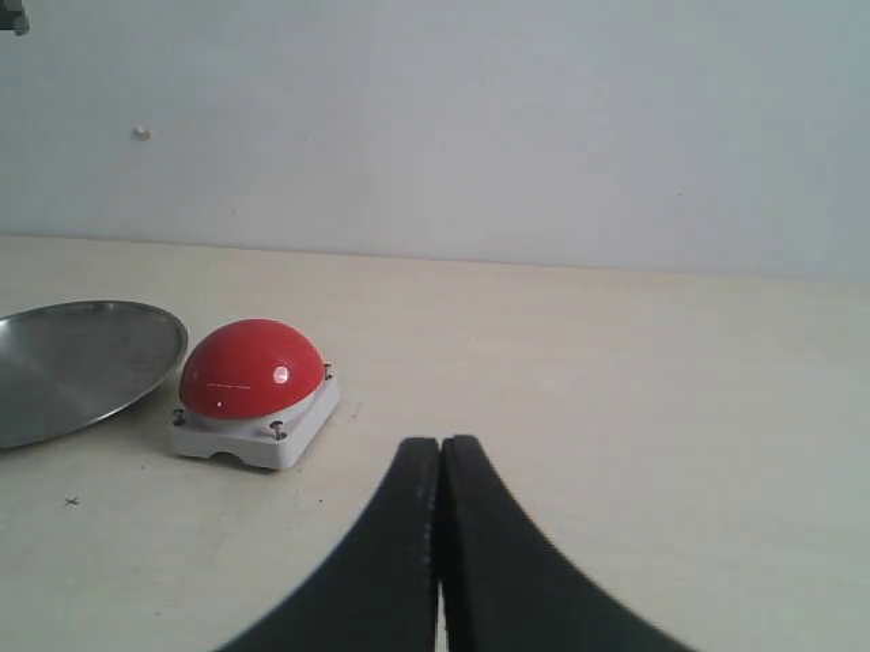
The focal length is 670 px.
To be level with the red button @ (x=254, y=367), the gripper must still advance 0.268 meters.
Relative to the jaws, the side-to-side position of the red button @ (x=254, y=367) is 0.107 meters to the left.
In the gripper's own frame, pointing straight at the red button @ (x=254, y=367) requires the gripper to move down.
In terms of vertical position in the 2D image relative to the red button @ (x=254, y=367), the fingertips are further down.
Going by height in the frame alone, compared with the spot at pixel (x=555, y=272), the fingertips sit lower.
